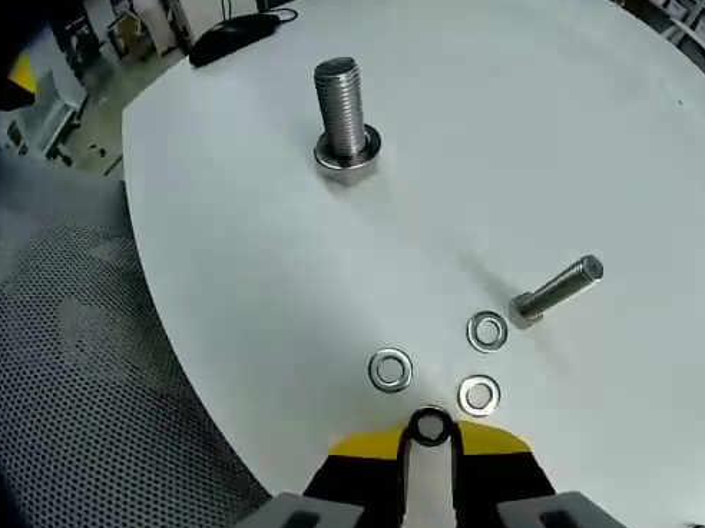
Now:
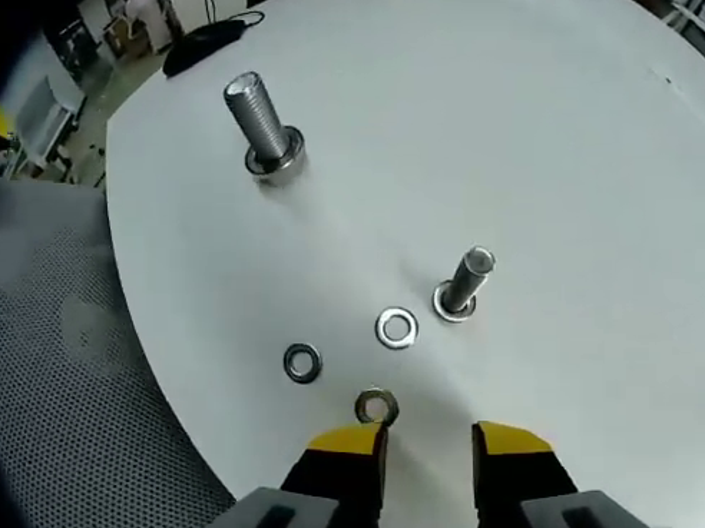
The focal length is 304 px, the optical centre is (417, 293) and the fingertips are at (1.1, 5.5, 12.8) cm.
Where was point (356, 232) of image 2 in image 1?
[437, 236]
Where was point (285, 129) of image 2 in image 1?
[364, 126]
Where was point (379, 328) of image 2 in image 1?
[470, 332]
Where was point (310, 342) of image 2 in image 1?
[398, 349]
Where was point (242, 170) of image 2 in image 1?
[307, 166]
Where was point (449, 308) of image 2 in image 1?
[527, 314]
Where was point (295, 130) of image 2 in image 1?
[372, 129]
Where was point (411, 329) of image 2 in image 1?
[500, 334]
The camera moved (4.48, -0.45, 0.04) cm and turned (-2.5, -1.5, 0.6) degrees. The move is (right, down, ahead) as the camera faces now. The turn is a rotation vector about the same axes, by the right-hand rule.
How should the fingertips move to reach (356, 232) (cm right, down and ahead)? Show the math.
Same point in image 1: (437, 236)
Lens distortion: small
Without the rotation = (437, 236) rotated by (2.5, 1.5, -0.6) degrees = (445, 222)
Parallax in x = 445 − 356 = 89 px
Pixels from centre = 445 − 417 = 28 px
Depth = (focal length × move right − pixels from centre × move ahead) ÷ parallax = (304 × 4.48 − 28 × 0.04) ÷ 89 = (1361.92 − 1.12) ÷ 89 = 1360.8 ÷ 89 = 15.3 cm
Right of the camera = (x − centre x) × depth ÷ focal length = (356 − 417) × 15.3 ÷ 304 = -3.1 cm
Down from the camera = (y − centre y) × depth ÷ focal length = (232 − 293) × 15.3 ÷ 304 = -3.1 cm
From the fingertips = (right, down, depth) − fingertips = (-3.1, -3.1, 15.3) − (1.1, 5.5, 12.8) = (-4.2, -8.6, 2.5) cm
If I closed now, would that point be between the fingertips? no
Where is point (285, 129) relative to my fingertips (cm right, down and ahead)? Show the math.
Same point in image 1: (364, 126)
Lens distortion: too large to triangulate
Estimated depth ≈ 14.0 cm
Right of the camera ≈ -7.3 cm
Down from the camera ≈ -9.2 cm
From the fingertips = (right, down, depth) − fingertips = (-7.3, -9.2, 14.0) − (1.1, 5.5, 12.8) = (-8.4, -14.7, 1.2) cm
If I closed now, would that point be between the fingertips? no
